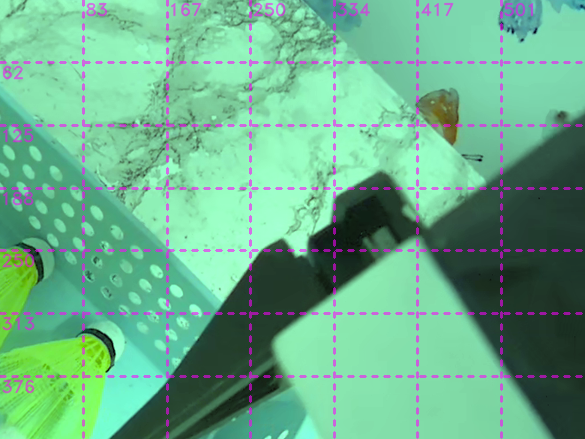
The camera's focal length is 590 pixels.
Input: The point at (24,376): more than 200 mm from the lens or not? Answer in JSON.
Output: {"answer": true}
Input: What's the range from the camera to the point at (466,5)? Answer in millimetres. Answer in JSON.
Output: {"answer_mm": 680}
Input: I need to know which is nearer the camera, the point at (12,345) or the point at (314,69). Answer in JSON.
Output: {"answer": "point at (12,345)"}
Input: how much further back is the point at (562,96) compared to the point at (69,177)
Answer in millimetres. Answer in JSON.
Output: {"answer_mm": 380}
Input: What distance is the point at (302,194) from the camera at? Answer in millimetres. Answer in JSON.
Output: {"answer_mm": 530}
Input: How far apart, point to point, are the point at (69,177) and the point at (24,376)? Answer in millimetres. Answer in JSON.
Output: {"answer_mm": 104}
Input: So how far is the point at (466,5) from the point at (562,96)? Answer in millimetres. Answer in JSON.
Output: {"answer_mm": 130}
